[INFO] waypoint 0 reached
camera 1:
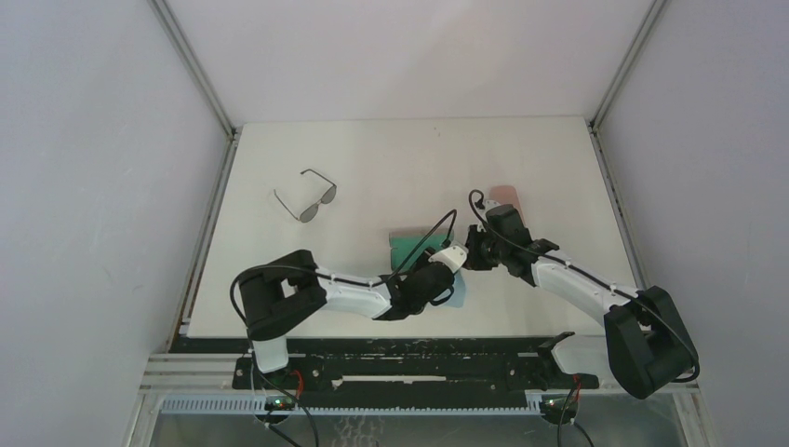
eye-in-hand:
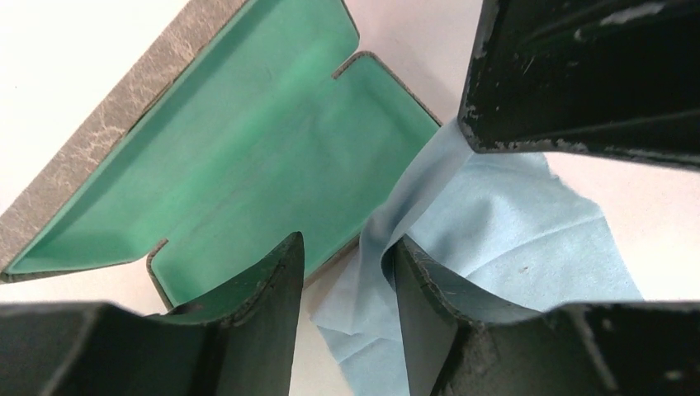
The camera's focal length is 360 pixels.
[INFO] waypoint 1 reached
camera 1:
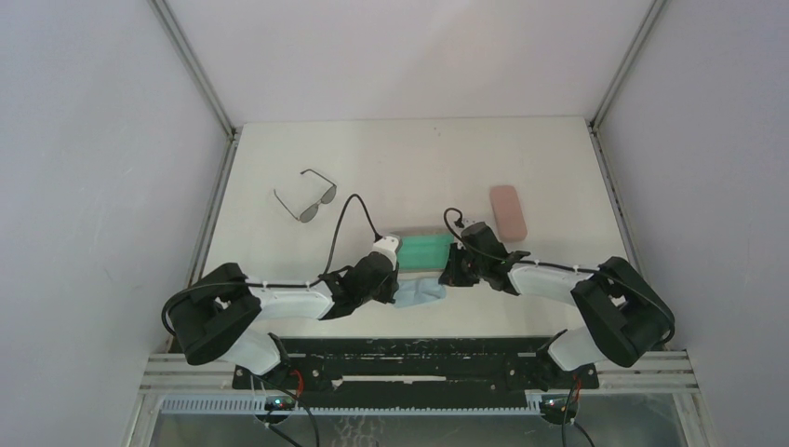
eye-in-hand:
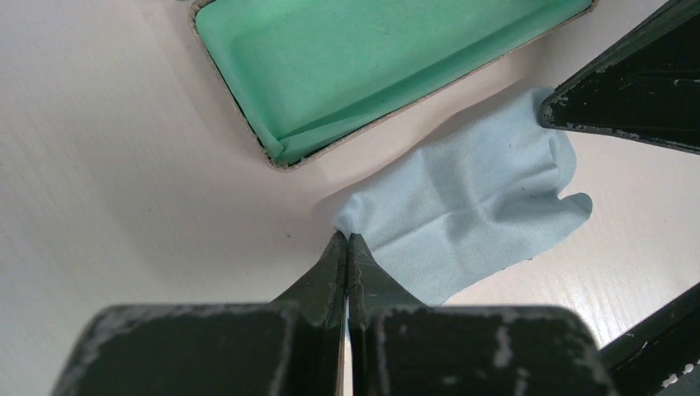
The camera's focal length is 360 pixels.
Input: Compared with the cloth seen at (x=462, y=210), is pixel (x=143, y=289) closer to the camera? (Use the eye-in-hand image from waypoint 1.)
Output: Yep.
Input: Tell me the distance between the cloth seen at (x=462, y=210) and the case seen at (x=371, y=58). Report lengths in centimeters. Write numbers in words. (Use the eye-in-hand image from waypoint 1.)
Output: Eight centimetres.
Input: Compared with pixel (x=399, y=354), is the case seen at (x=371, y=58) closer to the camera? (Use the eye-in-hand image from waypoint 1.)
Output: Nope.
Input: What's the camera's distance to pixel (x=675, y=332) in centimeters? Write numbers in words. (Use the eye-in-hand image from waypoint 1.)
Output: Twenty-two centimetres.
